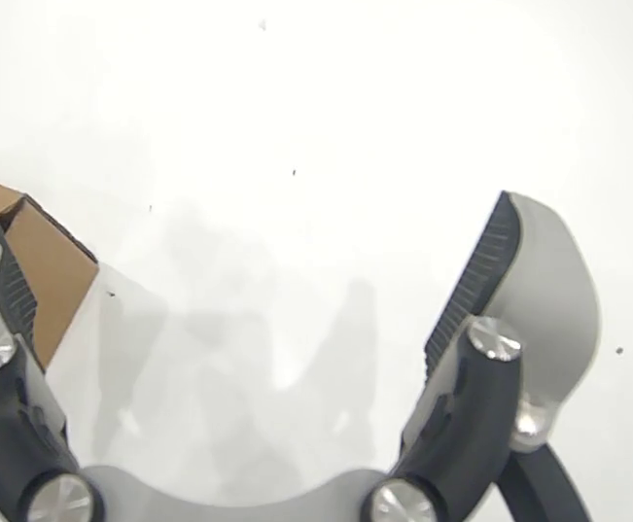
Relative to the camera, point 299,76 sits at a depth of 27.1 cm.
Of point 245,444 and point 448,188, the more remote from the camera is point 448,188.
Given point 373,204 and point 71,365, the farther one from the lens is point 373,204.
